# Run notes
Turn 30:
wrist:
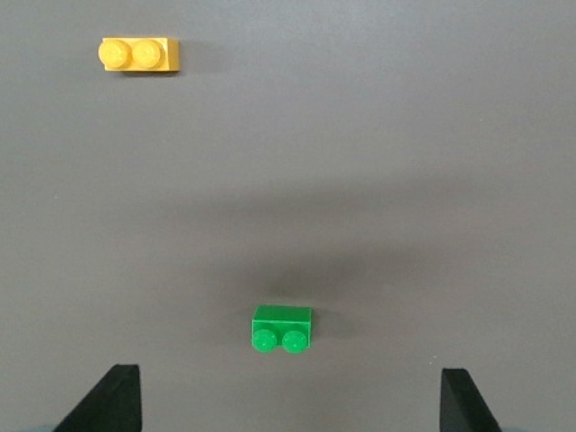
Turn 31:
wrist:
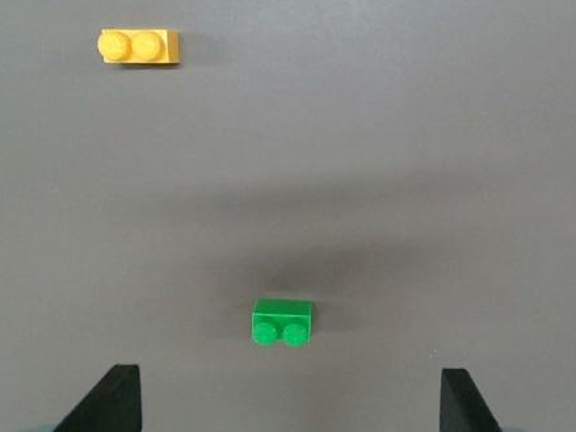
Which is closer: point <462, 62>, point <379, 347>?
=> point <462, 62>
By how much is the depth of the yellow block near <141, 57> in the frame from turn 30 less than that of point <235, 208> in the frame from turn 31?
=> 8.2 cm
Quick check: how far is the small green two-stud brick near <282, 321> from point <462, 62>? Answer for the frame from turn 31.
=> 32.7 cm
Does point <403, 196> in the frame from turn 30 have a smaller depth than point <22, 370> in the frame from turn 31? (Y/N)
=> Y
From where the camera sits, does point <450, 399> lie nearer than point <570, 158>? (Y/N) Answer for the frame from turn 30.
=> Y
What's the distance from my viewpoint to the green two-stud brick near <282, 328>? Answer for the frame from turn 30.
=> 54.9 cm
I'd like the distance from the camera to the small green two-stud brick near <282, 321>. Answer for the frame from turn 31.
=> 54.8 cm
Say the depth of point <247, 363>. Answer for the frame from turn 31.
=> 61.2 cm
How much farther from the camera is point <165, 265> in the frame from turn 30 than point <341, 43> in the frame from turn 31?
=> 8.0 cm
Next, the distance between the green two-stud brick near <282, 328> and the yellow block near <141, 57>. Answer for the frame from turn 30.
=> 30.7 cm
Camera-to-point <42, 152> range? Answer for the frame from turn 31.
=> 55.8 cm
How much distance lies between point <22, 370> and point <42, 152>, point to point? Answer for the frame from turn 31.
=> 26.8 cm
